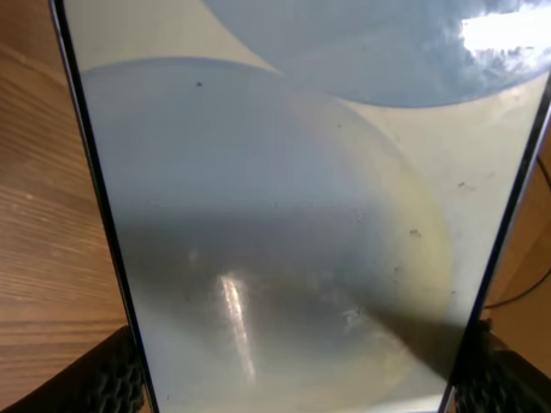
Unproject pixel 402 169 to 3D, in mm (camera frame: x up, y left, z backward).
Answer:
(6, -21, -65)

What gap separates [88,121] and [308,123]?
0.035 m

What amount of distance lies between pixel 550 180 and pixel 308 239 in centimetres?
83.9

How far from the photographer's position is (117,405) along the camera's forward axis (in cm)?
7.6

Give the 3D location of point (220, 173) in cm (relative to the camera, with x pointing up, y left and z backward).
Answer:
(0.6, 0.9, -6.7)

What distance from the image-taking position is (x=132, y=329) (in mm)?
83

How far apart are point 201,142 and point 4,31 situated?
0.237 meters

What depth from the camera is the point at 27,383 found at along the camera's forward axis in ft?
1.051

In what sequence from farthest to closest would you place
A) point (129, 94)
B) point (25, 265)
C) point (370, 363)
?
point (25, 265)
point (370, 363)
point (129, 94)

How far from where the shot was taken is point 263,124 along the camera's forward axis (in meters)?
0.063

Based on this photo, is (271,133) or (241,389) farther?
(241,389)

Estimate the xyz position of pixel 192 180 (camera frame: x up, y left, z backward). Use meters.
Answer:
(0.005, 0.014, -0.067)

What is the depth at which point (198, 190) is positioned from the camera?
0.068 metres

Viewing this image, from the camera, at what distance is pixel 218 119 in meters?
0.063

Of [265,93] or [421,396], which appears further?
[421,396]

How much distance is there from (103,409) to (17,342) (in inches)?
11.51

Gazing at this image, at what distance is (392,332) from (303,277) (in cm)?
2.4

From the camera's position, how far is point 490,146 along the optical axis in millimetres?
62

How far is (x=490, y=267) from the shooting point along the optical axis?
73mm

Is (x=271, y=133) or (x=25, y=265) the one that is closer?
(x=271, y=133)

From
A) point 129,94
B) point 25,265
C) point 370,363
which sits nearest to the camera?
point 129,94

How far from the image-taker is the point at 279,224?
0.071m
